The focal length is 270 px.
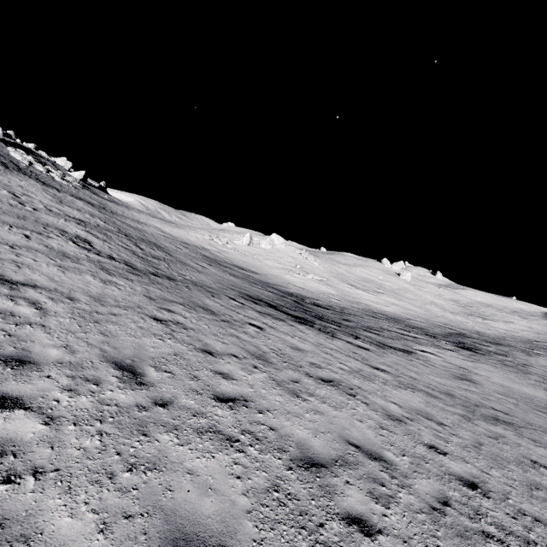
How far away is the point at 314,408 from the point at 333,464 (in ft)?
5.86

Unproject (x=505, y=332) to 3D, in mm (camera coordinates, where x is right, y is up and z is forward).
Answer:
(42820, -10803, 50469)

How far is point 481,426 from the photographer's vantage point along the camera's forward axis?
9570 mm

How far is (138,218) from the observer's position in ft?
129

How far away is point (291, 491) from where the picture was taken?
14.5 ft

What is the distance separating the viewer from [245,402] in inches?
250

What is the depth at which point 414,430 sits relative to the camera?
775 cm

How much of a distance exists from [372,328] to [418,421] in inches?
570

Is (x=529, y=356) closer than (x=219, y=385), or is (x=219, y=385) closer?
(x=219, y=385)

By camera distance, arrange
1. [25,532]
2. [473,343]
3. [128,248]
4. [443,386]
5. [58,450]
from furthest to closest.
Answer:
[473,343] → [128,248] → [443,386] → [58,450] → [25,532]

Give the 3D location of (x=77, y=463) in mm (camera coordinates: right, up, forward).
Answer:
(-2671, -2590, 3725)

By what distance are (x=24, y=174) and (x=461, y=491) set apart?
39.6m

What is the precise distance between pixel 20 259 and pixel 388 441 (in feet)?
42.8

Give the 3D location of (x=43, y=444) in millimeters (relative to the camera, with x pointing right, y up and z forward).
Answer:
(-3214, -2391, 3816)

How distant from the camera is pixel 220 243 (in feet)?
143

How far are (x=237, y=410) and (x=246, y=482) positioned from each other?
5.57ft

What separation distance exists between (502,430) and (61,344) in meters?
14.0

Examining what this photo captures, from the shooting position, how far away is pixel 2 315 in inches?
247

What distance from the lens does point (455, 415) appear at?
9781 mm

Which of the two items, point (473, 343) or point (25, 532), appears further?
point (473, 343)

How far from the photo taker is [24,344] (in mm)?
5617

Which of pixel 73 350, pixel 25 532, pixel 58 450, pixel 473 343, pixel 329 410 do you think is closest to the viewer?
pixel 25 532

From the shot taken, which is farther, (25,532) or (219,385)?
(219,385)
